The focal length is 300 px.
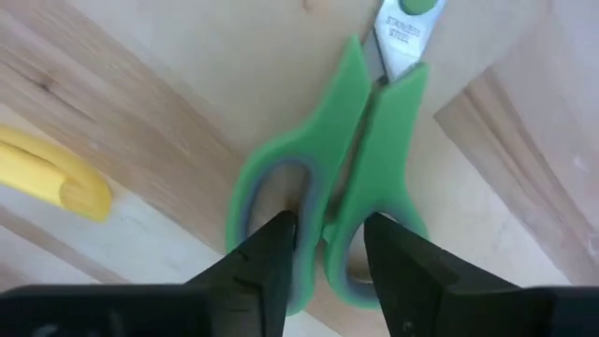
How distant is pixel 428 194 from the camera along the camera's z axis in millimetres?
112

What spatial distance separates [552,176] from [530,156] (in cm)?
1.4

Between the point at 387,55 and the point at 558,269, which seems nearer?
the point at 387,55

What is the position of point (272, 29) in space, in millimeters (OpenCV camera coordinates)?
(-8, -41, 88)

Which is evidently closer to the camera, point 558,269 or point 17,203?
point 17,203

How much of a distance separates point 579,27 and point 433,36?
0.144ft

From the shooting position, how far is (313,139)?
9.7 cm

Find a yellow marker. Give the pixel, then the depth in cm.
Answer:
(47, 173), 9.4 cm

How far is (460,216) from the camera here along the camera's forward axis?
0.384ft

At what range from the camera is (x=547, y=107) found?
10.0 cm

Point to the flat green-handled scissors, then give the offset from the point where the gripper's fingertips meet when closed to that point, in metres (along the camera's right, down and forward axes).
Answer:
[345, 178], offset (0.006, -0.016, -0.003)

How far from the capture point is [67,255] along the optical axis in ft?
0.384

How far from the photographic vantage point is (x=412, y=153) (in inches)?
4.15

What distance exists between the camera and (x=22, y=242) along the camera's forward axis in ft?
0.375

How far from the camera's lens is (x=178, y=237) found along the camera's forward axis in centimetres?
11.6

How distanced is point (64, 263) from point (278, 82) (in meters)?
0.110

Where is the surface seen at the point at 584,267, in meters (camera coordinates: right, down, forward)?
(0.123, 0.042, 0.130)

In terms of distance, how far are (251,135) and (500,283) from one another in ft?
0.252

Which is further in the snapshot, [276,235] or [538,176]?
[538,176]
